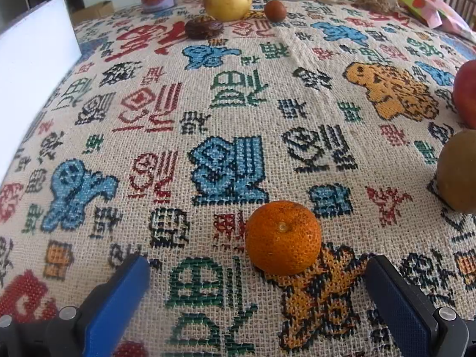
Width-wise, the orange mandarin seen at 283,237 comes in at 3.1cm.
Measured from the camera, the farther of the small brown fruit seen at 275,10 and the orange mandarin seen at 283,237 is the small brown fruit.
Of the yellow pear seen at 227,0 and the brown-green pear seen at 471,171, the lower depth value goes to the brown-green pear.
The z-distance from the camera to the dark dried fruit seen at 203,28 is 25.0cm.
